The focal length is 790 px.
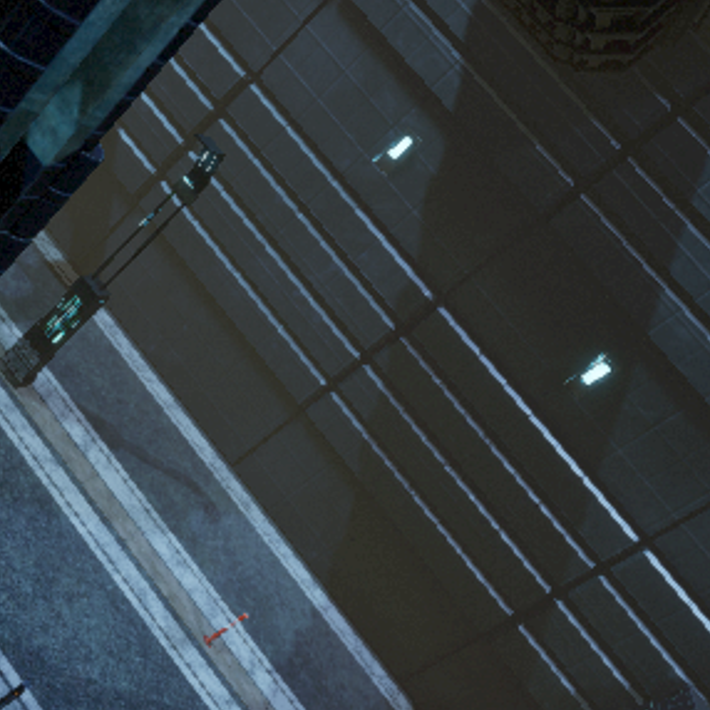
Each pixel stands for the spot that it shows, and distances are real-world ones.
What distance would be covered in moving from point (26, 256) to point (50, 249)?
1204mm

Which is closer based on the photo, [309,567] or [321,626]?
[321,626]

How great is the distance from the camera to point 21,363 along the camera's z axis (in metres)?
13.2

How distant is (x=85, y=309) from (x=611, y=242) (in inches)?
373

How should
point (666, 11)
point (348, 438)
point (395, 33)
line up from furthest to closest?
point (348, 438)
point (395, 33)
point (666, 11)

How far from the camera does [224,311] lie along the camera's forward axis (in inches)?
683

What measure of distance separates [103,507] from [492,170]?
31.6 ft

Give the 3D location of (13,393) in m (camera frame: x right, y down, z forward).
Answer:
(-6.06, 0.67, 13.21)

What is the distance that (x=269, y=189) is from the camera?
55.1 feet

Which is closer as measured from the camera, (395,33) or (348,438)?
(395,33)

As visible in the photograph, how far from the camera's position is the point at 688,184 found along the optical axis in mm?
15242

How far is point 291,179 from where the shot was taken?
54.7 feet

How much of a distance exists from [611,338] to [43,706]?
38.7 feet

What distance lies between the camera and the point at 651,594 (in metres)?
16.2

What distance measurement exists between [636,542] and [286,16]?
12.4m

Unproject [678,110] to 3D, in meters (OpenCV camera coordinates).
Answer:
(5.44, -4.23, 15.53)

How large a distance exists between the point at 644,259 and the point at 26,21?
13997mm

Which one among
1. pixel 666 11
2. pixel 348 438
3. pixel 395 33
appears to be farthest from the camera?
pixel 348 438

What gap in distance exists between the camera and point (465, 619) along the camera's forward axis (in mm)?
17243

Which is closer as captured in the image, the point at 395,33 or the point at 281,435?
the point at 395,33

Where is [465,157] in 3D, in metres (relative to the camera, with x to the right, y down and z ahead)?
(1.95, -3.75, 16.14)

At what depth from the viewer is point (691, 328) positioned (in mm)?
15514

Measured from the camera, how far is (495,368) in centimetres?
1641
